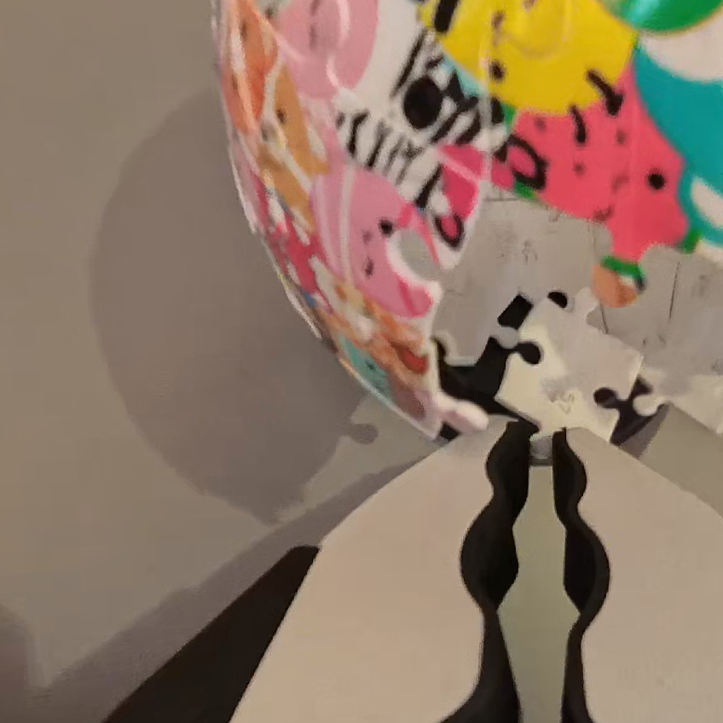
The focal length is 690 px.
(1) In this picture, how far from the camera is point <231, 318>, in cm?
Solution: 17.5 centimetres
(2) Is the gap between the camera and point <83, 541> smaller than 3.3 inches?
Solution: No
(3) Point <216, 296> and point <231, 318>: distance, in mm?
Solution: 6 millimetres
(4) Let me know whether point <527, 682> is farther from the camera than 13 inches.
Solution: No
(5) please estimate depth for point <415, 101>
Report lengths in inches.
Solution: 2.7 inches
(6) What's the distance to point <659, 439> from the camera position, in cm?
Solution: 16.9 centimetres
